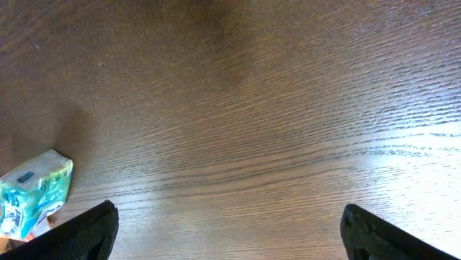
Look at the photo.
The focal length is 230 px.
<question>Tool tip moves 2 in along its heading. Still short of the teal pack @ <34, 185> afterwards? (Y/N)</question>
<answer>Y</answer>
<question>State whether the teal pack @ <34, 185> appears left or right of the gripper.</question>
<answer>Left, as far as I can tell.</answer>
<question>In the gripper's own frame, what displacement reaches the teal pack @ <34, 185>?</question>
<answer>Move the gripper 6.7 in to the left, 2.2 in down and 3.5 in forward.</answer>
